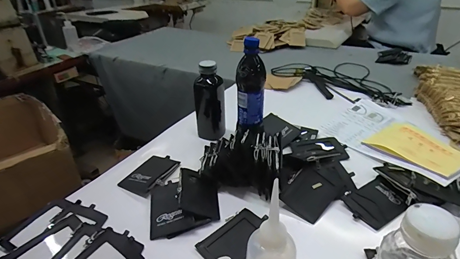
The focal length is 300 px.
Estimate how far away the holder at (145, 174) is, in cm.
58.5
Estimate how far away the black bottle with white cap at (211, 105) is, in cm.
69.3
